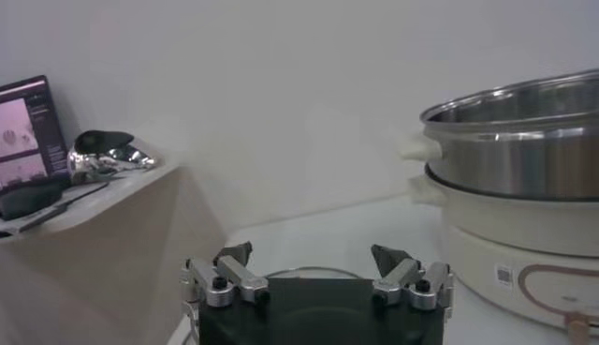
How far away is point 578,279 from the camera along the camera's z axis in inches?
10.33

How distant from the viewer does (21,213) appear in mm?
477

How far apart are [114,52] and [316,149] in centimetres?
50.7

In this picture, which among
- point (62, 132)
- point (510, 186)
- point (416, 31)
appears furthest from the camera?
point (62, 132)

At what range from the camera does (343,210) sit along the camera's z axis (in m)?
0.731

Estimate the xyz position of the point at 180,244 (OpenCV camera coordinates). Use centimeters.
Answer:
(-31.9, 18.5, 81.0)

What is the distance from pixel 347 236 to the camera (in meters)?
0.614

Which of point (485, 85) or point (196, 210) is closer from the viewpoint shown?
point (485, 85)

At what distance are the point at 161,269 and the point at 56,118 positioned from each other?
44.6cm

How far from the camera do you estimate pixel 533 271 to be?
28.6 cm

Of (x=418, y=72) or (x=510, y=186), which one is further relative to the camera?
(x=418, y=72)

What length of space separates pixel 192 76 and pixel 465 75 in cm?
59.8

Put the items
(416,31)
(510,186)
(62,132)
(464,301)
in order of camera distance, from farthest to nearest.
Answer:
(62,132)
(416,31)
(464,301)
(510,186)

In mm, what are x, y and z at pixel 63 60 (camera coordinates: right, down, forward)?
(-546, -260, 699)

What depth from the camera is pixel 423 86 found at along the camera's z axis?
0.666 meters

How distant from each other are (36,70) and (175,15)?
1.187ft

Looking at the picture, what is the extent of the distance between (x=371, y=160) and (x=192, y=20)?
50.2 cm

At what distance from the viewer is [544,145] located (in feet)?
0.806

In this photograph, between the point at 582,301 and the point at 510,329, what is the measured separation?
8.1 centimetres

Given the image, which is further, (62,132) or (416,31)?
(62,132)

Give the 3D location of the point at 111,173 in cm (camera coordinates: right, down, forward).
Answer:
(-40.6, 0.0, 65.6)

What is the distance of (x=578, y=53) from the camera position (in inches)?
24.37

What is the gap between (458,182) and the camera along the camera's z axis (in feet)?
1.067
